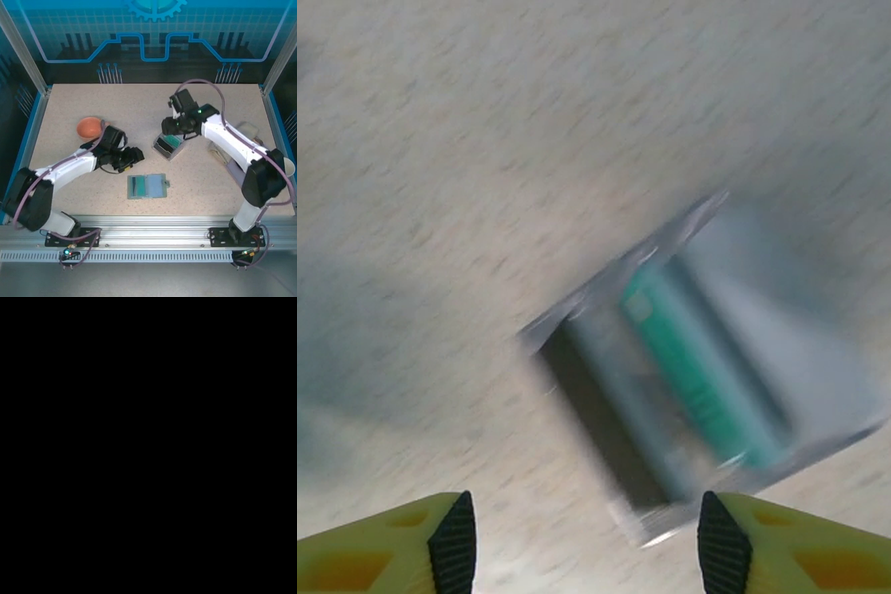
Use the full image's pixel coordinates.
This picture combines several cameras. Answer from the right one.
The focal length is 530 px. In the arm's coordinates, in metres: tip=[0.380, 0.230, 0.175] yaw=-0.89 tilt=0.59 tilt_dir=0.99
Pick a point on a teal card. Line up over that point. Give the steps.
Teal card: pixel (702, 371)
Going straight down, the gripper lands at: (646, 441)
Offset right in the image ≈ 0.022 m
Offset up in the image ≈ 0.027 m
Image right, in the arm's axes = (cos(yaw), sin(yaw)) = (cos(-0.89), sin(-0.89)) = (0.629, -0.777)
Image up, in the arm's axes = (-sin(yaw), cos(yaw)) = (0.777, 0.629)
Move = offset right × image right + offset up × image up = 0.022 × (0.629, -0.777) + 0.027 × (0.777, 0.629) = (0.035, 0.000) m
New position = tip + move = (0.380, 0.230) + (0.035, 0.000) = (0.415, 0.230) m
Distance to move = √(0.035² + 0.000²) = 0.035 m
Lined up to begin with (within 0.02 m)? 0.035 ≥ 0.02, so no
